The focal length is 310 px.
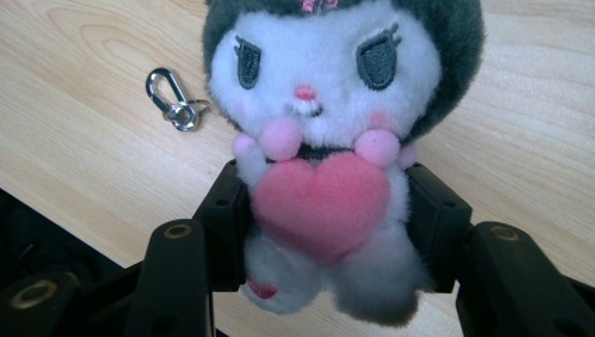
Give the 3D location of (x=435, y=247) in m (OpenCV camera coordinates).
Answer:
(0.035, 0.020, 0.076)

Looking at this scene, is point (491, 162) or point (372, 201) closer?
point (372, 201)

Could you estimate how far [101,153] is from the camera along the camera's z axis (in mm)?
219

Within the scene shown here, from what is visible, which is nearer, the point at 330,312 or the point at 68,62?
the point at 330,312

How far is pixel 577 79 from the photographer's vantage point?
0.545 feet

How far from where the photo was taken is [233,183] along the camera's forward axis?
8.6 centimetres

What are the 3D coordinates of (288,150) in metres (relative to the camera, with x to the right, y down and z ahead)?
(-0.002, -0.004, 0.076)

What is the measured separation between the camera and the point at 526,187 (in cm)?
17.3

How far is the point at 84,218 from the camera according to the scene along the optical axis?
0.22 m

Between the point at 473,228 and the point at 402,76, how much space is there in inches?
1.59

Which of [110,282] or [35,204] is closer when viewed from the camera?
[110,282]

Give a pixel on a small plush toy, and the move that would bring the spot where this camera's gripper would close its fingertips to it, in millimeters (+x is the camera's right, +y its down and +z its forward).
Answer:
[330,141], offset (0, -13, -36)

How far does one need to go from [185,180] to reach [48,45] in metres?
0.14

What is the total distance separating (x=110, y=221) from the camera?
22.0 centimetres

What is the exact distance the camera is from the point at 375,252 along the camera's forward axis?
76 mm

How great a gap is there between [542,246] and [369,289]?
0.524 feet

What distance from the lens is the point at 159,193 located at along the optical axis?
21.2cm

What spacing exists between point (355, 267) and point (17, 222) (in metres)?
0.37

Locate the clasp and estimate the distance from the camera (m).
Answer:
(171,98), 0.207 m
